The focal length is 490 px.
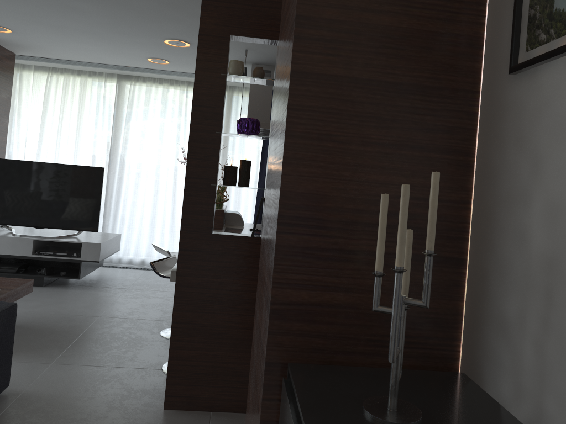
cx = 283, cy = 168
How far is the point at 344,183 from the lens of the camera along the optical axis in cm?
107

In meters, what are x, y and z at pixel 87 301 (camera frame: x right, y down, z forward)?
(-1.88, 1.27, 4.68)

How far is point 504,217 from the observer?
962mm

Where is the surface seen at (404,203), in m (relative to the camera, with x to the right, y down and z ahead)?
(0.20, 0.06, 0.80)

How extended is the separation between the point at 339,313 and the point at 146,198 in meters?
5.89

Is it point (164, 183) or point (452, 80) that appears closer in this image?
point (452, 80)

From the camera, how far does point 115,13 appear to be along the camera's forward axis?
3983mm

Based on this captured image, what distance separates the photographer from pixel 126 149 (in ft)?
21.7

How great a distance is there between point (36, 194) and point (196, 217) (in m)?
3.30

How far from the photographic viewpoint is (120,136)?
6.63 metres

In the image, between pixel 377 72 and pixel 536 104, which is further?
pixel 377 72

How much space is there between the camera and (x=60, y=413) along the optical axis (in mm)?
2538

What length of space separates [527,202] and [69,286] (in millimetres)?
5193

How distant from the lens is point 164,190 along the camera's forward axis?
21.8 ft

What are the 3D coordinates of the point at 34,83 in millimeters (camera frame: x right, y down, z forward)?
(-3329, -1146, 6543)

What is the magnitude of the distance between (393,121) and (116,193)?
600 centimetres

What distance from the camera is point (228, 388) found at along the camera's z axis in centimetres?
271

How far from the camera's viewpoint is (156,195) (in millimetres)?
6584

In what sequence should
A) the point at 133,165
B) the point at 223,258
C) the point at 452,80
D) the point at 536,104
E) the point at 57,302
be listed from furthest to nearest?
the point at 133,165 > the point at 57,302 > the point at 223,258 > the point at 452,80 > the point at 536,104

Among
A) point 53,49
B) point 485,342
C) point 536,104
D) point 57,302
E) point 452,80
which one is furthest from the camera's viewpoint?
point 53,49

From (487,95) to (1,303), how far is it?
2697mm

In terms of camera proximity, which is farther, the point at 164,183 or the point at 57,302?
the point at 164,183

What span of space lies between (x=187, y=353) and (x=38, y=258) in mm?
3042
